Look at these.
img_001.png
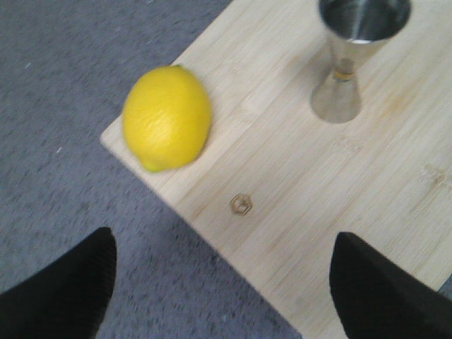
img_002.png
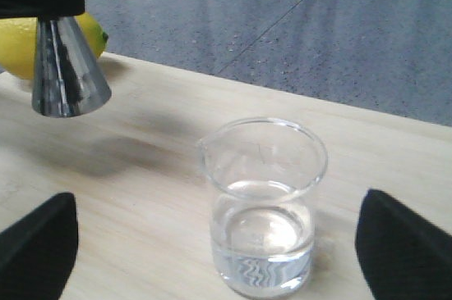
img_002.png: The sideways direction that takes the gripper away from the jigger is right.
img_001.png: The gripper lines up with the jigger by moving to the right.
